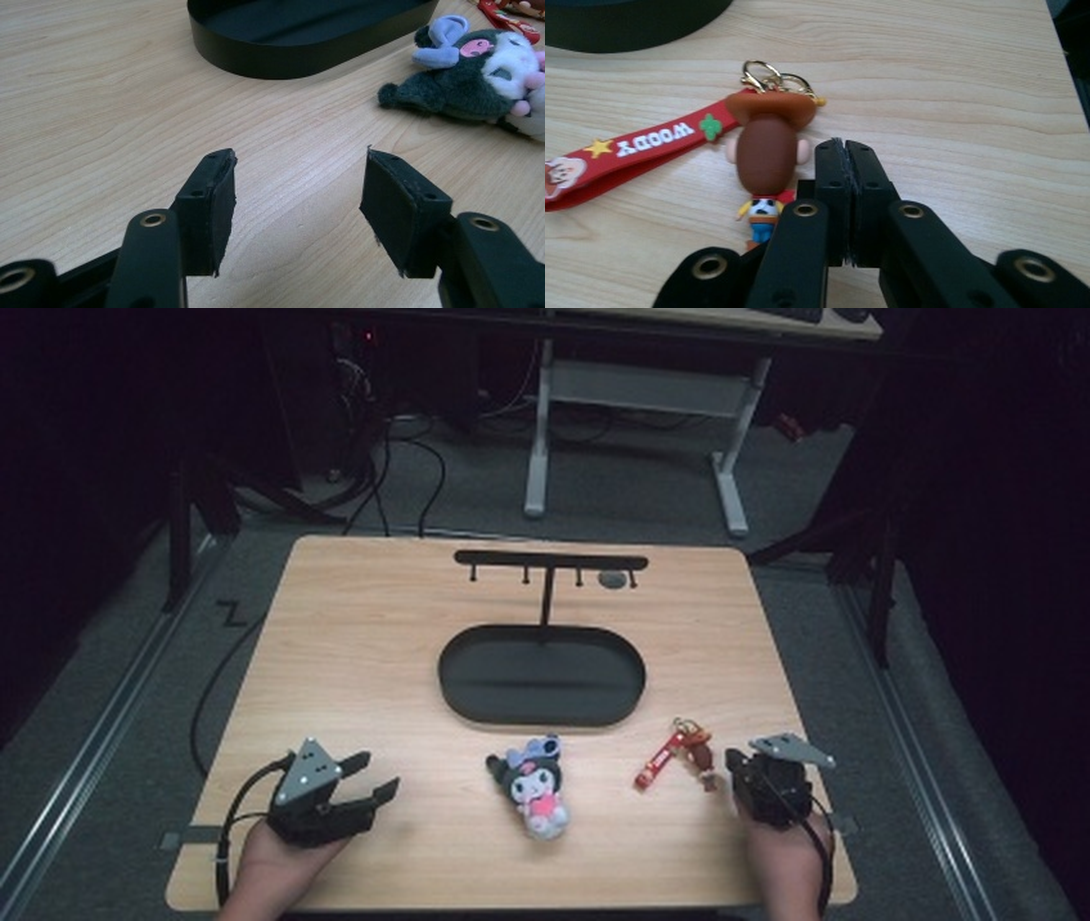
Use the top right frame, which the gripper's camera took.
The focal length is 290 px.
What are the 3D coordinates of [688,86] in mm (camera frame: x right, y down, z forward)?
(-73, -39, 164)

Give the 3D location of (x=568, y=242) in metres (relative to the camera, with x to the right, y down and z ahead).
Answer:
(-0.104, 0.037, 0.120)

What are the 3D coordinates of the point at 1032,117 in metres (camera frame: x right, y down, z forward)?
(0.123, -0.021, 0.165)

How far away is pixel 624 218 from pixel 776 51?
123mm

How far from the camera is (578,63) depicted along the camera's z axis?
0.17 m

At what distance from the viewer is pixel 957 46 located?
0.631 ft

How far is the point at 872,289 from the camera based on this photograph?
0.12 meters

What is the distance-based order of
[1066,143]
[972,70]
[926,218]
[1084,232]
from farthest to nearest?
1. [972,70]
2. [1066,143]
3. [1084,232]
4. [926,218]

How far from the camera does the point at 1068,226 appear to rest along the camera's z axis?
5.24 inches

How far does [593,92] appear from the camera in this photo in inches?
6.25

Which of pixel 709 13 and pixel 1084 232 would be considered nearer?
pixel 1084 232

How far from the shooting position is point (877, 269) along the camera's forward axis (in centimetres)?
12.0

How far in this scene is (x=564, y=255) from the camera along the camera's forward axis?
11.7cm

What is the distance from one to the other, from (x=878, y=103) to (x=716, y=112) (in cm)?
8.9

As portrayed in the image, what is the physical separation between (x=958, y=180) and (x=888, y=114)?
50 mm

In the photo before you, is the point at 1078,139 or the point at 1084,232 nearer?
the point at 1084,232

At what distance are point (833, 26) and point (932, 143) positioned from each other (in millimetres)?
105

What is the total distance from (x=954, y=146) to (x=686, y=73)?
0.509 feet

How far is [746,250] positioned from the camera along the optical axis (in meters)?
0.11

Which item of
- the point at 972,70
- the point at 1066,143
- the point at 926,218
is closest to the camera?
the point at 926,218

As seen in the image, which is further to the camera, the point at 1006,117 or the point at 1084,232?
the point at 1006,117

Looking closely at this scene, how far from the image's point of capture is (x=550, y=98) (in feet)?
0.51

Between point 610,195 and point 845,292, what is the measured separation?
0.369 ft
